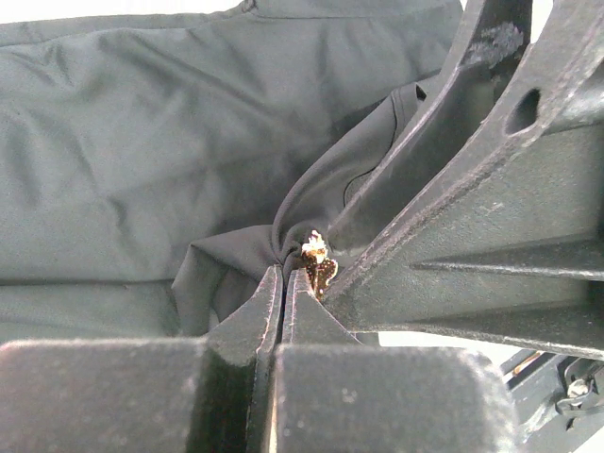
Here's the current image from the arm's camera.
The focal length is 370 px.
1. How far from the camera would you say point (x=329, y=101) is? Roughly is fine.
263 mm.
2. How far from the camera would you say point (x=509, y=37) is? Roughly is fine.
112 mm.
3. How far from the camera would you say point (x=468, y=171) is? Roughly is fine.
83 mm.
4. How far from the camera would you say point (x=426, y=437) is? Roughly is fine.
29 mm.
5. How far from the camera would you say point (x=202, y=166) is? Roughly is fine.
237 mm.
